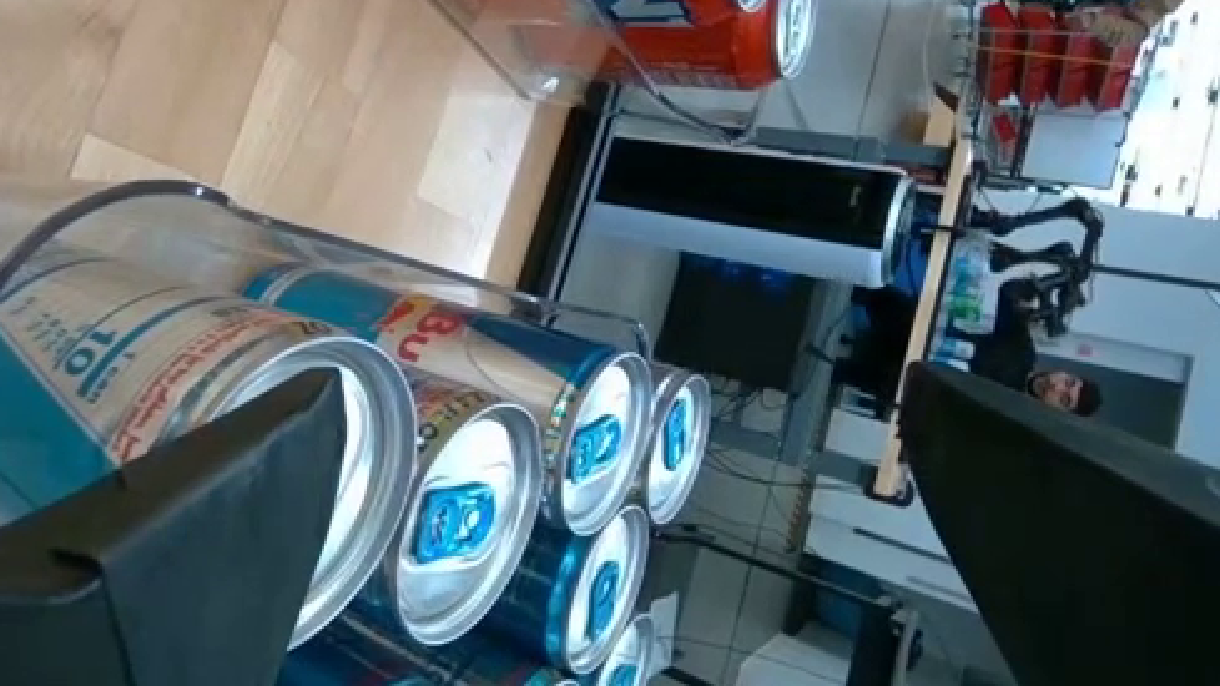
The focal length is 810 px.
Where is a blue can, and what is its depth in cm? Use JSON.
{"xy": [565, 609], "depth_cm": 22.9}
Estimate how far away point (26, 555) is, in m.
0.061
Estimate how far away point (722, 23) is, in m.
0.325
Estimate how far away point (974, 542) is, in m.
0.092
